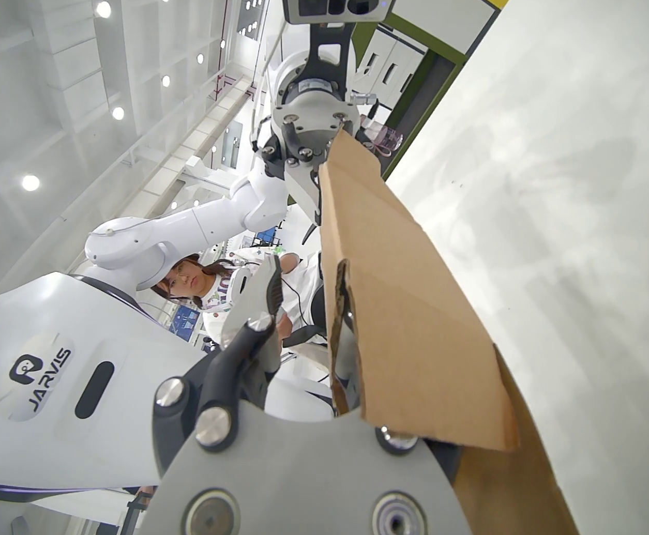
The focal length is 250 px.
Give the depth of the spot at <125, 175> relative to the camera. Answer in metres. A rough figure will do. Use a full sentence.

The distance between the lens and the spot at <125, 175> is 4.5 m.

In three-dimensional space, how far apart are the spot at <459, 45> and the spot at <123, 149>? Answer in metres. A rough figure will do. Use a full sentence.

A straight line from the spot at <459, 45> to the spot at <123, 149> would be 5.7 m long.

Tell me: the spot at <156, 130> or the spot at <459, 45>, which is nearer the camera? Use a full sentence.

The spot at <156, 130> and the spot at <459, 45> differ in depth, and the closer of them is the spot at <459, 45>.

